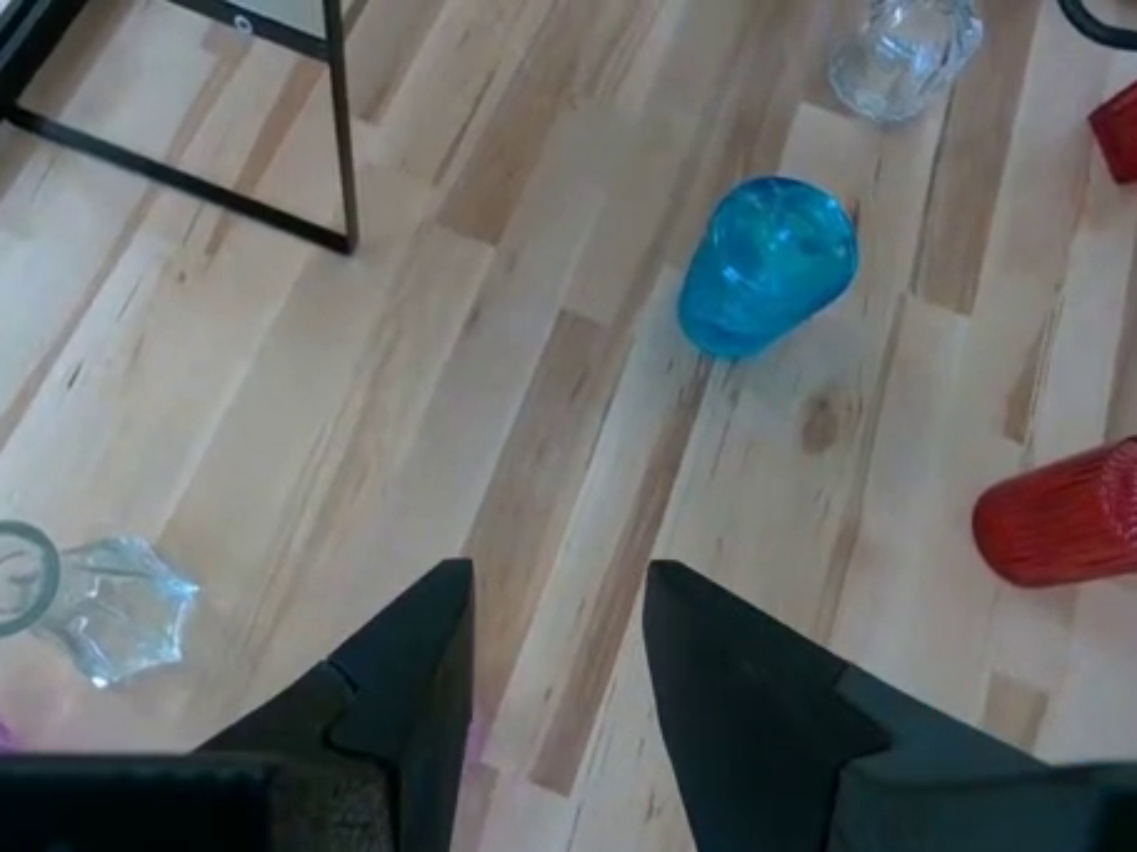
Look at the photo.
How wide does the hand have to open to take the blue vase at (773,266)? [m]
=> 0.067
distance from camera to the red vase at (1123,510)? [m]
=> 0.342
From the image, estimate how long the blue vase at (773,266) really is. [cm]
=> 9.5
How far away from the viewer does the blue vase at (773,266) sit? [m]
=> 0.364
